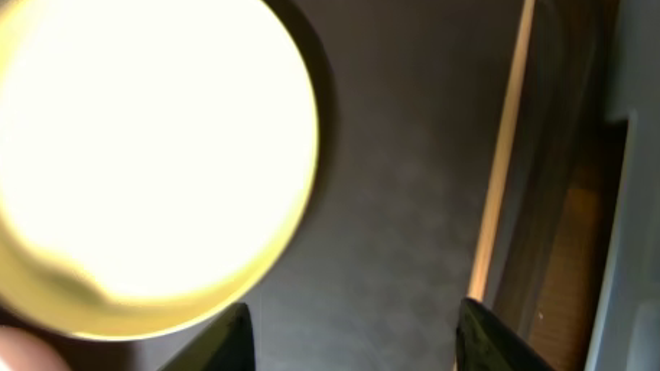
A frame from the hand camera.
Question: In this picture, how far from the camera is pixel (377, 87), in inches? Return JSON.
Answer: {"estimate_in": 9.0}

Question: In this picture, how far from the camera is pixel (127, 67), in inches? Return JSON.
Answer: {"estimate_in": 9.4}

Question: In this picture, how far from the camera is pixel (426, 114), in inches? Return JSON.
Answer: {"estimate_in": 8.9}

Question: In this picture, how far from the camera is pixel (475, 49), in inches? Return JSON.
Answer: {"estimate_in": 8.9}

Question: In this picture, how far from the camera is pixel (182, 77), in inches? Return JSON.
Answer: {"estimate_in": 9.3}

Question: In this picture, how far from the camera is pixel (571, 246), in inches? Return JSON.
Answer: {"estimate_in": 8.5}

